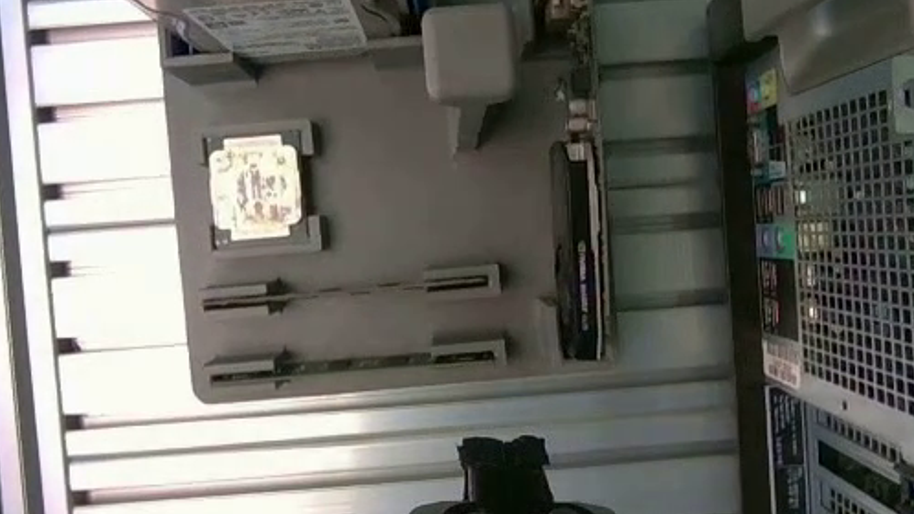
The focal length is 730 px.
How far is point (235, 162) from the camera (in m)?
0.349
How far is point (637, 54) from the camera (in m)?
0.372
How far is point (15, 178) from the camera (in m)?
0.370
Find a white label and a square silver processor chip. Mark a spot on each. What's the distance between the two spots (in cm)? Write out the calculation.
White label: at (287, 28), depth ≈ 29.8 cm
Square silver processor chip: at (257, 202), depth ≈ 34.9 cm
Difference in the image plane ≈ 7.4 cm
Depth difference = 34.9 - 29.8 = 5.1 cm
Distance = sqrt(difference in the image plane^2 + depth difference^2) = sqrt(7.4^2 + 5.1^2) = 9.0 cm
